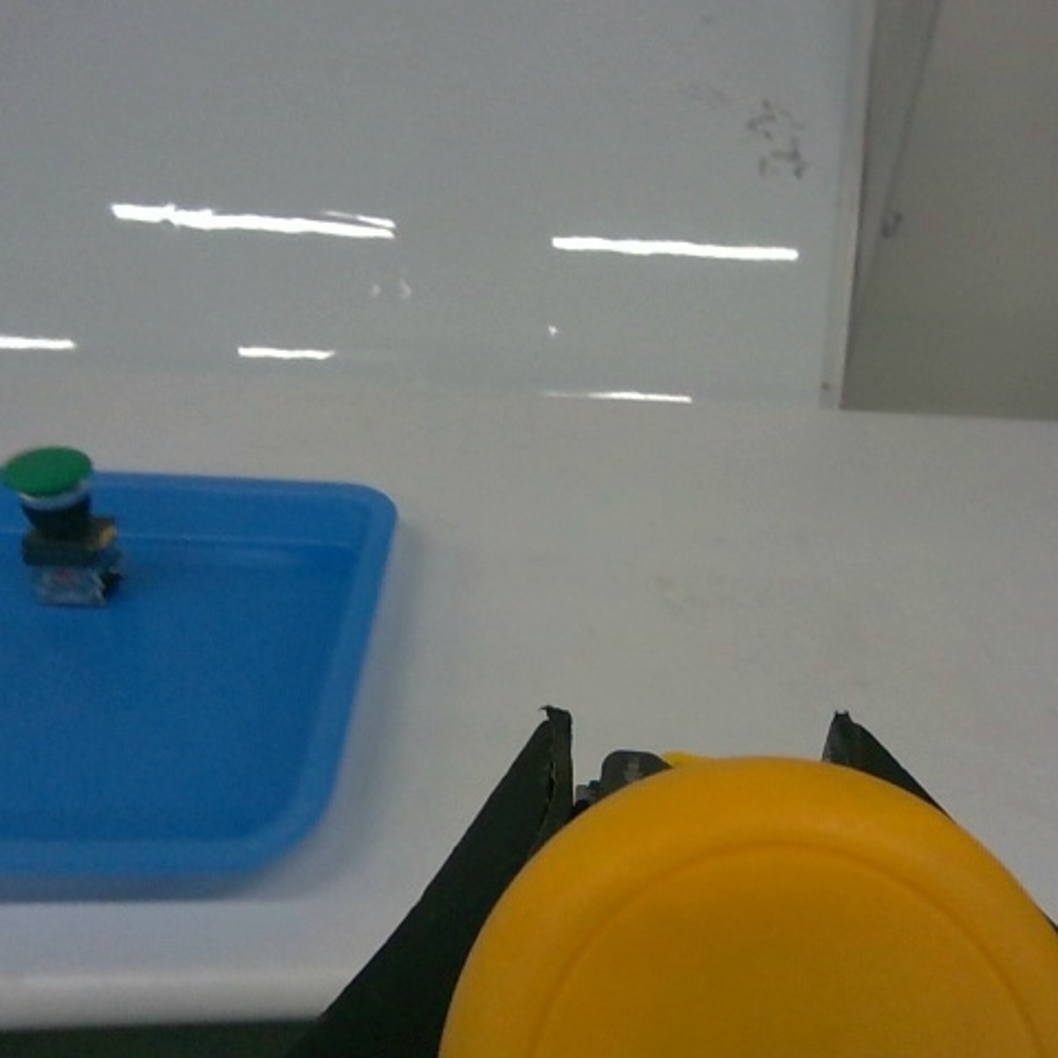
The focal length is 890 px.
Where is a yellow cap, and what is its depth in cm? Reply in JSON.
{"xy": [787, 909], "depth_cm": 6.5}
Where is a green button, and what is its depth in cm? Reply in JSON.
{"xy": [42, 472], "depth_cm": 41.5}
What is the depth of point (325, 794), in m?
0.341
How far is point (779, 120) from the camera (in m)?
0.716
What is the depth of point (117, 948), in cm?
31.8
